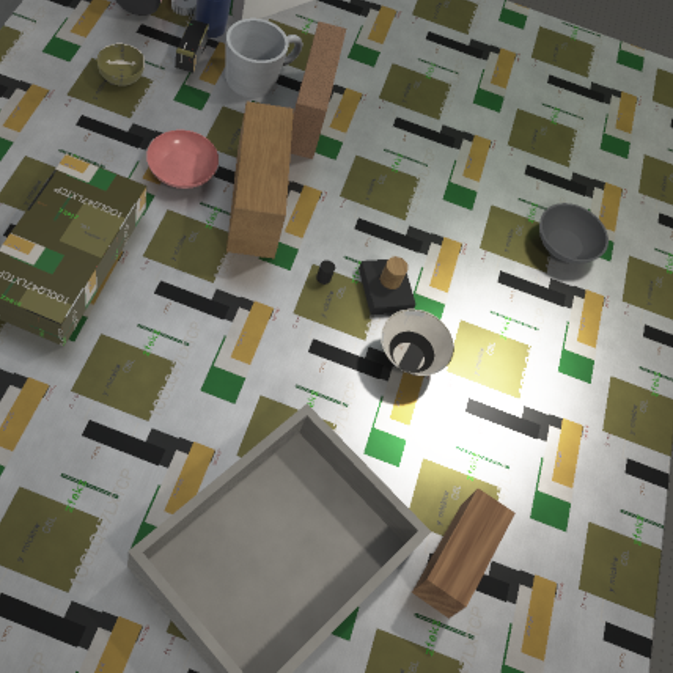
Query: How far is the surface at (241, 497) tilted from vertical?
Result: 89°
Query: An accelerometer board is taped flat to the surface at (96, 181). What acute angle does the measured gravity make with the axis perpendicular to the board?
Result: 0°
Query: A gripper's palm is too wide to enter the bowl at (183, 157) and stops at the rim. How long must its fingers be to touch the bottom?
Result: 19 mm
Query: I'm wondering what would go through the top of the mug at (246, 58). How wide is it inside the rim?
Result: 70 mm
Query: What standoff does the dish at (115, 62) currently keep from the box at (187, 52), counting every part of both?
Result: 41 mm
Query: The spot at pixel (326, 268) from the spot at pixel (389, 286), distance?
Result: 75 mm
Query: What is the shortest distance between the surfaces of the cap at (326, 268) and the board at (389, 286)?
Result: 36 mm
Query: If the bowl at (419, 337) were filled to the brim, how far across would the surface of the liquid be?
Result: 79 mm
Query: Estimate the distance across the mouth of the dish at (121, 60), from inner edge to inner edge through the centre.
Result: 58 mm
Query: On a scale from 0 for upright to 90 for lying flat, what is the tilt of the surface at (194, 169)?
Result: 88°
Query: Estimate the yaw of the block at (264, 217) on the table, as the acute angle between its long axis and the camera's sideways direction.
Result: 88°
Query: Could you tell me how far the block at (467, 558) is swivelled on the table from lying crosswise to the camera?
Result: 58°
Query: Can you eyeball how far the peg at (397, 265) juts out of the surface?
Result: 29 mm
